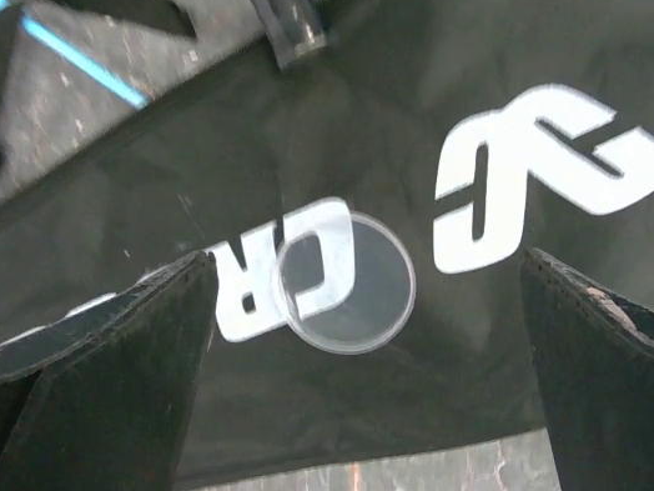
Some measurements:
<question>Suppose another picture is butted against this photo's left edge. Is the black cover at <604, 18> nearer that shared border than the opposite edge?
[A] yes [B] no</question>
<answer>B</answer>
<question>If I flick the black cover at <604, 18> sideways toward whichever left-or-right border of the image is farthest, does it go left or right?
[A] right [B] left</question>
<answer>B</answer>
